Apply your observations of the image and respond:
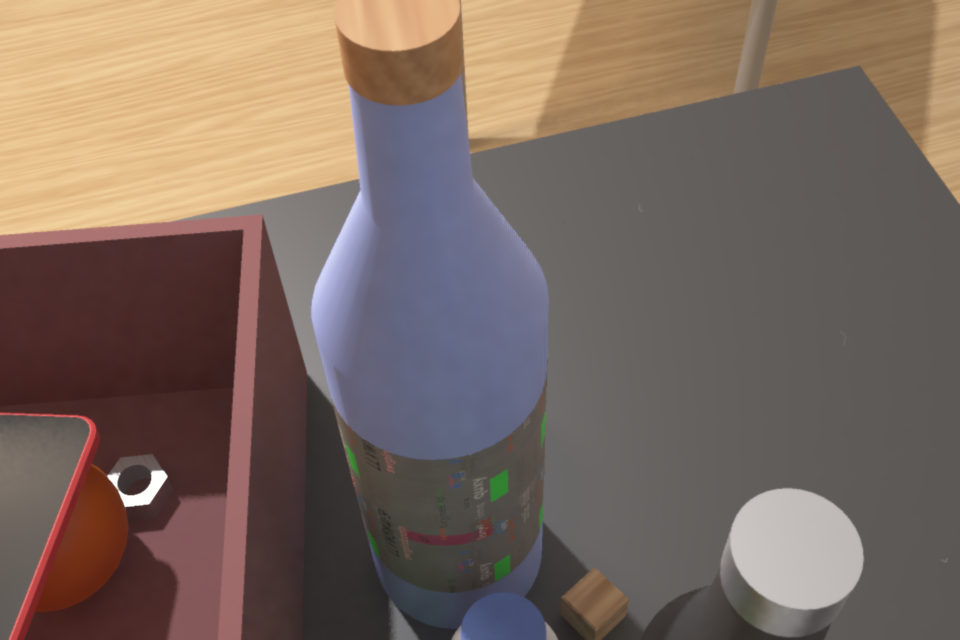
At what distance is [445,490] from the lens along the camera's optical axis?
1.266 ft

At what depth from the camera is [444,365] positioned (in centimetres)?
33.3

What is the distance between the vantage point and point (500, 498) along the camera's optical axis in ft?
1.32

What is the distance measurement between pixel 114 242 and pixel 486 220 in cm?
21.1

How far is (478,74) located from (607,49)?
204 mm

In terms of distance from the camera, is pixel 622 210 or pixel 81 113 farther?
pixel 81 113

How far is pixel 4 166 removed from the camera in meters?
1.63

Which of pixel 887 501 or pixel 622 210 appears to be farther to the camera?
pixel 622 210

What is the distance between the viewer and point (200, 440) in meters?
0.55

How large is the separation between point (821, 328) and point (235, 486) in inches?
12.61

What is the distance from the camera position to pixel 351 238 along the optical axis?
32.6cm

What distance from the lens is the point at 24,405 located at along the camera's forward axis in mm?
560

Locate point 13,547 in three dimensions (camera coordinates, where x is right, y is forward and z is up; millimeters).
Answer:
(-177, 429, -86)

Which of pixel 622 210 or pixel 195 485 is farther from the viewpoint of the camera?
pixel 622 210

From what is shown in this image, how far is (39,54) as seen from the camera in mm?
1771

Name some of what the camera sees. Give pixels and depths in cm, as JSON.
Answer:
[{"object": "bottle", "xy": [432, 329], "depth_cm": 32.7}, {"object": "cube", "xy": [594, 606], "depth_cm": 47.3}]

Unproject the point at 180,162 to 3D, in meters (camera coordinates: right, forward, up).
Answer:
(-0.430, 1.622, 0.226)

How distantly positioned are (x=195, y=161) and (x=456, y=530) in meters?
1.31
